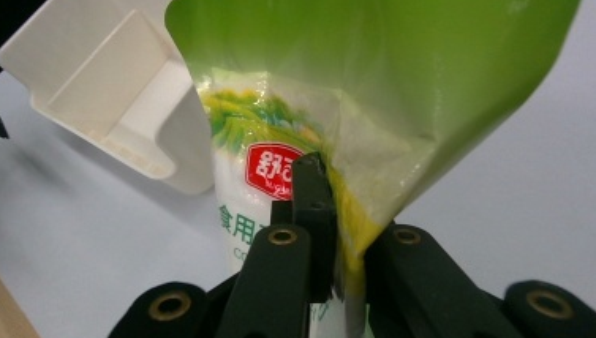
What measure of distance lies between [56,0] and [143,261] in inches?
10.72

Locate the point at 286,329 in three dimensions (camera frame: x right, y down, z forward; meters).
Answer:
(-0.002, 0.024, 0.051)

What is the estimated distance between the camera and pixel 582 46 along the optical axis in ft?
0.786

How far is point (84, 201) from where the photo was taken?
1.090ft

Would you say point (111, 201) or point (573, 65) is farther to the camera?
point (111, 201)

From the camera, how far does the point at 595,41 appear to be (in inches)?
9.39

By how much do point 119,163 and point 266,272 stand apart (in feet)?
1.072

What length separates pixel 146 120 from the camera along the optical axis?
349mm

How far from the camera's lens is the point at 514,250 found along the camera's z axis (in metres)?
0.196

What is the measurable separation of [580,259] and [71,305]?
0.359 meters

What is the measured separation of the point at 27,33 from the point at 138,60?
98mm

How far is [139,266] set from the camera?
276 mm

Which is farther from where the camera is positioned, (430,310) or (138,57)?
(138,57)

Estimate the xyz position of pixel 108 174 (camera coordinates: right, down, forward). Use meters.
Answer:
(-0.186, 0.005, 0.338)

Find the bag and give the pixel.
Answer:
(381, 101)

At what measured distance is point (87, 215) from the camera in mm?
322

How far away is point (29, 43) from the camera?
332mm

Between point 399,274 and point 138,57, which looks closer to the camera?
point 399,274
